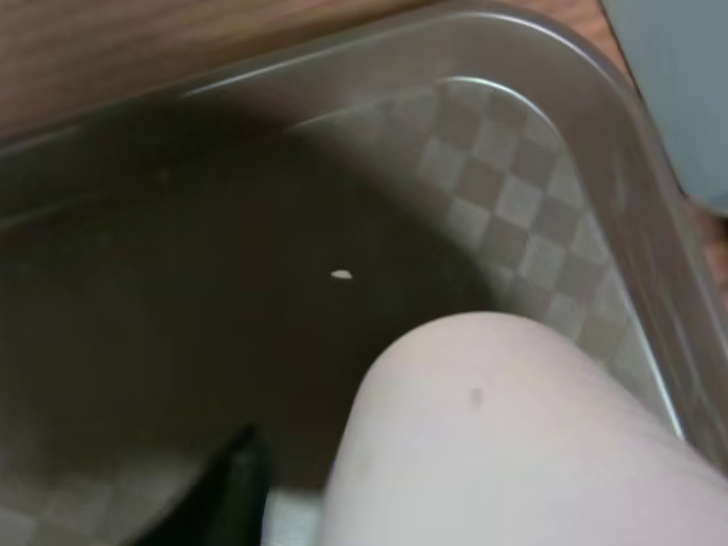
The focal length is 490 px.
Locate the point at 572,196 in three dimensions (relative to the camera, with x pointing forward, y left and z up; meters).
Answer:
(0.145, -0.060, 0.022)

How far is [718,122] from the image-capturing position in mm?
139

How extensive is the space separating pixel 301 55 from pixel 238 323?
7.4 cm

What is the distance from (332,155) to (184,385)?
7.0 cm

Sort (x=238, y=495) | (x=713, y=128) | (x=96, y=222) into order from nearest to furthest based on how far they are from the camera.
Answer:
(x=238, y=495) < (x=96, y=222) < (x=713, y=128)

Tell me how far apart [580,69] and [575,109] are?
0.045 ft

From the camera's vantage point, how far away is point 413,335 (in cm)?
12.8

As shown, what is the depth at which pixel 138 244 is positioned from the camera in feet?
0.388

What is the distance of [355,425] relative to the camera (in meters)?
0.119

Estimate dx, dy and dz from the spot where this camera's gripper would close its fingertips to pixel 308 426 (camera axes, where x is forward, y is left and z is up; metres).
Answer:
(0.029, 0.008, -0.005)

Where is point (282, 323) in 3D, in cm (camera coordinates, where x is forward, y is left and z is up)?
(12.5, 2.1, -1.3)

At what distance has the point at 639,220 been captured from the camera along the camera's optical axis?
14.9 cm

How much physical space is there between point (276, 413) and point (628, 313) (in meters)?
0.104

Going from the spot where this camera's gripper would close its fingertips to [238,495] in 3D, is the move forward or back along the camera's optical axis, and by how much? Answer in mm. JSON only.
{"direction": "back", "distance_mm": 29}

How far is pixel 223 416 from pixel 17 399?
48mm

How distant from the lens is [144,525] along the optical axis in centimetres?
11.4

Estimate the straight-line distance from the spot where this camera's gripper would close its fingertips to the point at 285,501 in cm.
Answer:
3.8

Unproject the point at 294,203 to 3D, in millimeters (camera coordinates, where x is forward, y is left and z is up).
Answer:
(128, 18, 18)

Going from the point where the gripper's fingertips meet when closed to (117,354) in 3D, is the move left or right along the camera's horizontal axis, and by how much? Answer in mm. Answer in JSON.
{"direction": "left", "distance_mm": 53}

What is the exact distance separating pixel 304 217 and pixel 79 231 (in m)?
0.055

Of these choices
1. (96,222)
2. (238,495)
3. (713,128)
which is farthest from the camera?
(713,128)

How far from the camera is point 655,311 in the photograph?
0.147 metres

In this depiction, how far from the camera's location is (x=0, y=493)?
108 mm

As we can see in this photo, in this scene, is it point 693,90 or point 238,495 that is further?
point 693,90

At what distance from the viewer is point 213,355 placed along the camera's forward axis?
12.0 cm

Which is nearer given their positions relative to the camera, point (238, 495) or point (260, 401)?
point (238, 495)

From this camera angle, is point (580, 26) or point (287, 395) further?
point (580, 26)
